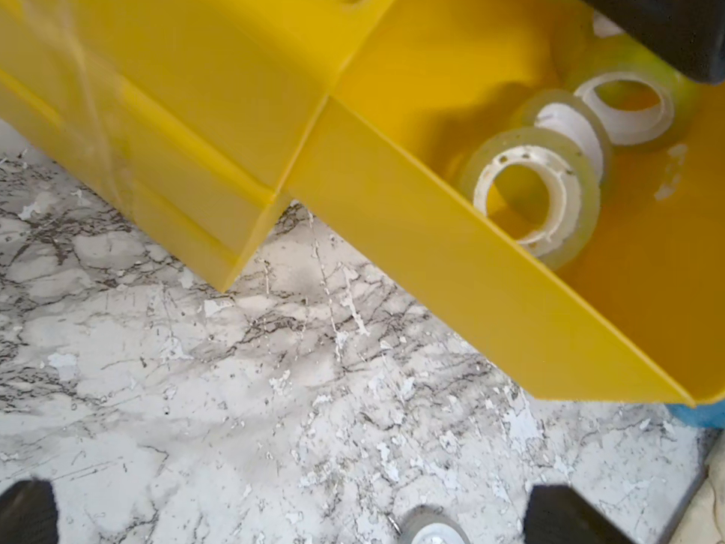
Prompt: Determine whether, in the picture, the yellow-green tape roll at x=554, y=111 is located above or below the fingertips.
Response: above

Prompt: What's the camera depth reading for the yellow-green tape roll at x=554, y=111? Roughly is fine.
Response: 8 in

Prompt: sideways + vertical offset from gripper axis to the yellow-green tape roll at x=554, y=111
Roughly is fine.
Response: 4 in to the right and 1 in up

